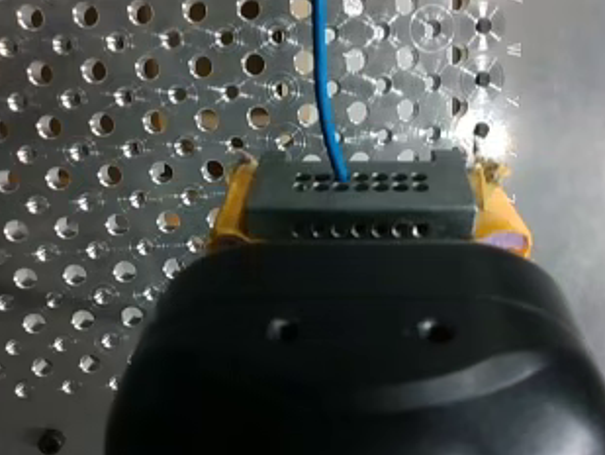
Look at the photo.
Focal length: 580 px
Depth to the point at (110, 128), please.
236 millimetres.

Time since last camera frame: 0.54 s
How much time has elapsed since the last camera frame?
0.54 s

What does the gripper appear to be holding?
The gripper appears to be holding a dark grey block with rows of holes, from which a blue wire extends.

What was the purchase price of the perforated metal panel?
The purchase price of the panel cannot be determined from the photo.

Next: the point at (380, 224) or the point at (564, 183), which is closer to the camera?
The point at (380, 224).

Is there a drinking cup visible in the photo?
No, there is no drinking cup visible in the photo.

does the point at (398, 377) sit closer to the lens than the dark connector located at (359, 204) does
Yes.

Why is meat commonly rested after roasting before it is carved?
Resting helps the meat retain its juices when it is carved.

How far from the camera would you say the point at (100, 106) is?
234 millimetres.

